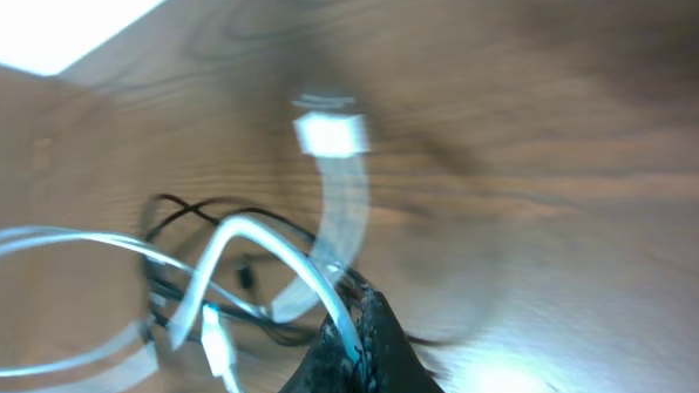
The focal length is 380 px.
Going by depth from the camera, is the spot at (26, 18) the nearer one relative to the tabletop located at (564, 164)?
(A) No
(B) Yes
A
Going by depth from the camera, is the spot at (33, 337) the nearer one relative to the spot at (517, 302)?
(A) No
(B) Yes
A
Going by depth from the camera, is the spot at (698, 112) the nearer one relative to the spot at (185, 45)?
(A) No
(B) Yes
B
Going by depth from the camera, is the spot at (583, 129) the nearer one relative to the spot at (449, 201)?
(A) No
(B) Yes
B
